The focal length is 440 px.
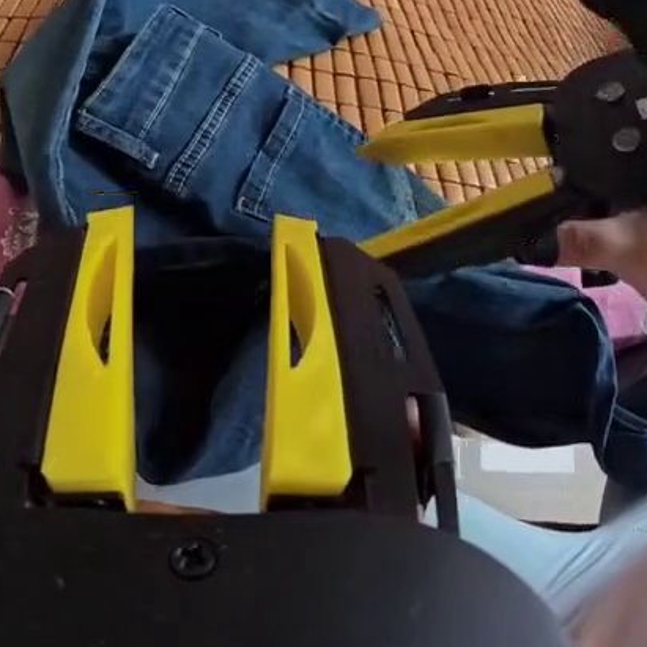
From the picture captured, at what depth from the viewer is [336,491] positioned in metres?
0.072

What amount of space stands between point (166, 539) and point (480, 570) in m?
0.044

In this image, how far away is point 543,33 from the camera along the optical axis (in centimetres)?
68.6

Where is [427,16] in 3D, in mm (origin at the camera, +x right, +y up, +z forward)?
(189, 457, 584)

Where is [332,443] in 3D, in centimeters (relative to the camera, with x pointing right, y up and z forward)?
(0.2, -2.0, 7.7)

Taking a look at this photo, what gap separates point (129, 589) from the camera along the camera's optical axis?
4.9 cm

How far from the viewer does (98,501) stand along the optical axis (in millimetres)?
63

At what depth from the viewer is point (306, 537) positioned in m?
0.059

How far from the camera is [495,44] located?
0.615 m

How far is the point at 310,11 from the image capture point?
0.473 meters

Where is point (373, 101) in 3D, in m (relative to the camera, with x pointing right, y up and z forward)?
(0.069, 0.254, 0.483)

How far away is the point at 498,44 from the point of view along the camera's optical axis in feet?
2.025

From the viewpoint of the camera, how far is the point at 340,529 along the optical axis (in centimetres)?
6.0

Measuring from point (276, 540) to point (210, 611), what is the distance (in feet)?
0.041
